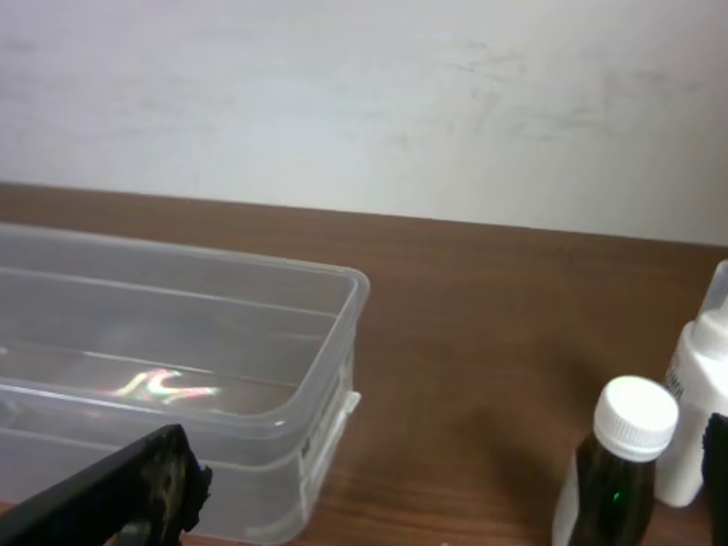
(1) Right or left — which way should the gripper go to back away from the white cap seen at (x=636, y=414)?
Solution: Left
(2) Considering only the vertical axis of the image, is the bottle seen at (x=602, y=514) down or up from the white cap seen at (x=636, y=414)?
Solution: Down
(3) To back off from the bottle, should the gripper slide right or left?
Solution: Left
